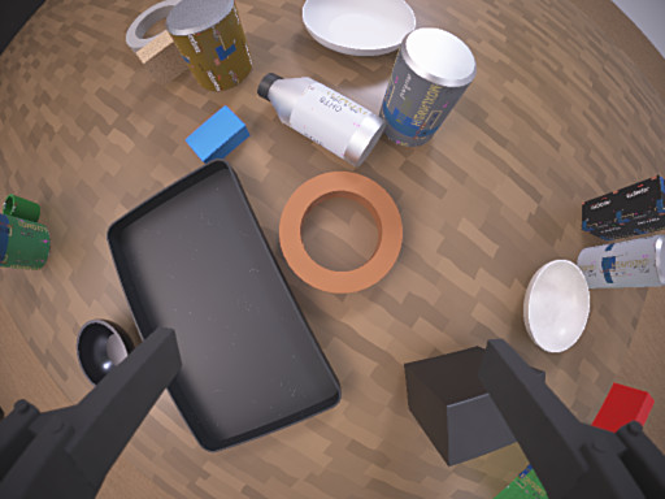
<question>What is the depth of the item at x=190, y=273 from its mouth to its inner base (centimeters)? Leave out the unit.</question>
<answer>2.4</answer>
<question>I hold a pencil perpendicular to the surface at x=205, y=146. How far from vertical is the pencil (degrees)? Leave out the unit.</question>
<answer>1</answer>
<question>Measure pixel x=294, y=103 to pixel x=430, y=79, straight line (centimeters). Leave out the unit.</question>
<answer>12.9</answer>
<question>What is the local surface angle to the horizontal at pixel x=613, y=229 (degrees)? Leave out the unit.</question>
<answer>90</answer>
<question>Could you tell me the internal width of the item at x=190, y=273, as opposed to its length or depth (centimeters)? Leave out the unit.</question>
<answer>15.8</answer>
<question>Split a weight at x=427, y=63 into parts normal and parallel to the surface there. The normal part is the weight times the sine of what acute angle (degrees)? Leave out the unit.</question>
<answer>89</answer>
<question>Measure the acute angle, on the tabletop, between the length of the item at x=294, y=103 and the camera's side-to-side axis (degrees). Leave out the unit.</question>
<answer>34</answer>
